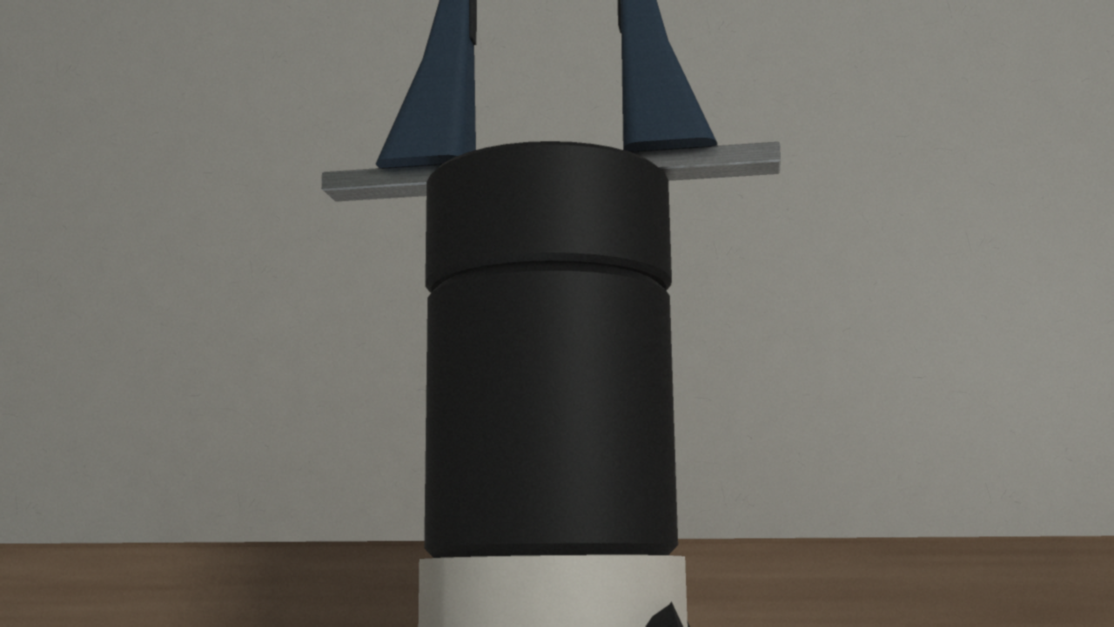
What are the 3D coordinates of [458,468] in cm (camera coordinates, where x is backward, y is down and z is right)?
(-30.4, 4.0, -2.5)

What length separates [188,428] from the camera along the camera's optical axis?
48.56 inches

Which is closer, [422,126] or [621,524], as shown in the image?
[621,524]

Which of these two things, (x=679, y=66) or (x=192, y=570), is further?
(x=192, y=570)

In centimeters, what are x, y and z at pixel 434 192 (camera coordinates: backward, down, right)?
(-33.0, -3.4, -3.4)

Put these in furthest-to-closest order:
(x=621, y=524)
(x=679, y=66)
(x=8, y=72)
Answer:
(x=8, y=72) → (x=679, y=66) → (x=621, y=524)

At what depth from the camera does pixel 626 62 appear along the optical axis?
1.124 feet

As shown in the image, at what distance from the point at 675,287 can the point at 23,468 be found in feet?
2.33

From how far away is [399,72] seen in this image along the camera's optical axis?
128.5 cm

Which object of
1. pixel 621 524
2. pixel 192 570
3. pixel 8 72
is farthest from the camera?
pixel 8 72

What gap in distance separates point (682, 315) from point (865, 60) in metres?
0.32

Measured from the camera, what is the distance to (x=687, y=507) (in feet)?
3.75

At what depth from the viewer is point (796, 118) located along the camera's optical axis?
3.970ft

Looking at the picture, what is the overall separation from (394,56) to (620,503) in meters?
1.06

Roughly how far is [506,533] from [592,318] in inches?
2.30

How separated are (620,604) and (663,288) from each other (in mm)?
88

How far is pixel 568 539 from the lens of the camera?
0.29m

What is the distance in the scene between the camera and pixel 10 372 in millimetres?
1276

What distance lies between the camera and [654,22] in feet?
1.13

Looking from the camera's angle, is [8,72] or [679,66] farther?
[8,72]

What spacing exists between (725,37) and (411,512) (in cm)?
58.7

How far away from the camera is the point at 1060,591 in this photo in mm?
421

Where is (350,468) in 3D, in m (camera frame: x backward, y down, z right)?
(-1.199, 0.156, -0.209)
